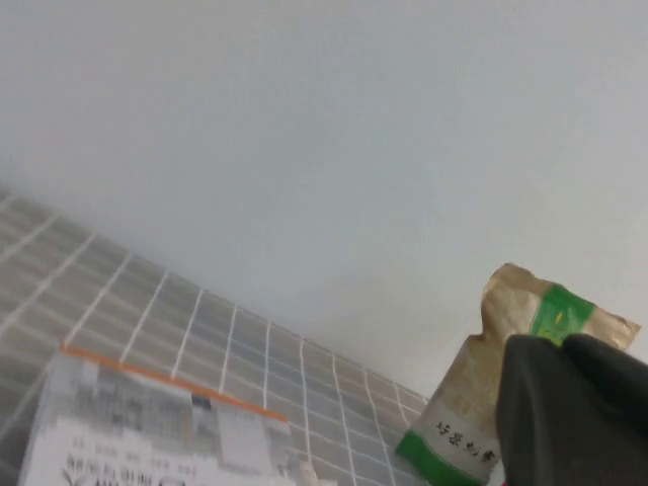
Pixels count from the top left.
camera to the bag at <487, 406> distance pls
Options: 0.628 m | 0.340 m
0.628 m
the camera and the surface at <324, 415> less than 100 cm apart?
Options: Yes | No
Yes
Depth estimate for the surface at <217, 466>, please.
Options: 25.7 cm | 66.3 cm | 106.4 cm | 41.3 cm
41.3 cm
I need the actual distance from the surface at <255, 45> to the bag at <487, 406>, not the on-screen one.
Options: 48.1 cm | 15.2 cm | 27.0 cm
48.1 cm
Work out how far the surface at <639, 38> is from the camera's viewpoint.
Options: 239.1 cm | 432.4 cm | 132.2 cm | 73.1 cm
73.1 cm
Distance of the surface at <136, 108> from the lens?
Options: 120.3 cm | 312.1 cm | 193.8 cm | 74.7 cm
74.7 cm
